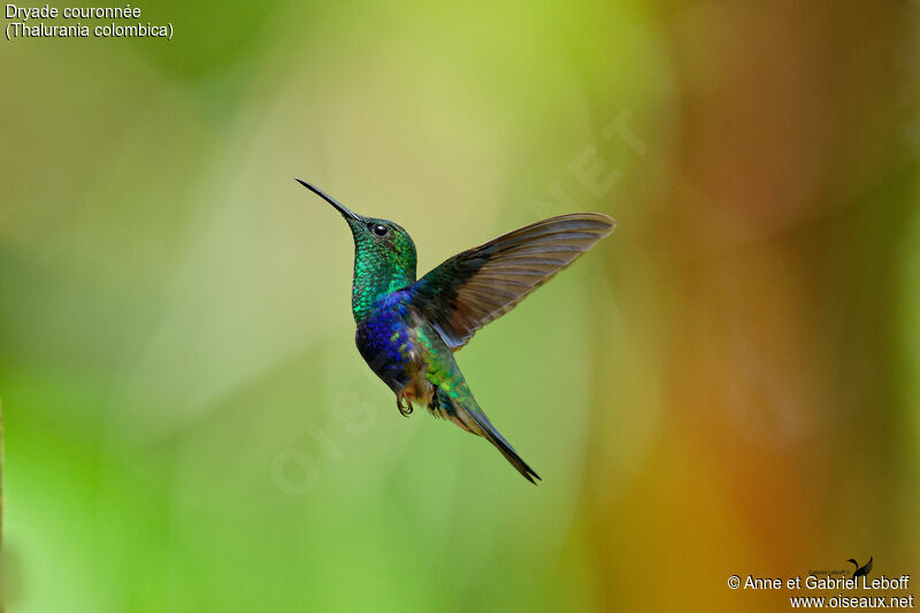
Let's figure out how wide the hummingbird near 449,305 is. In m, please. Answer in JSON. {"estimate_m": 0.071}
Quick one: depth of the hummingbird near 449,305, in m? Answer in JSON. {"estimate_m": 0.300}
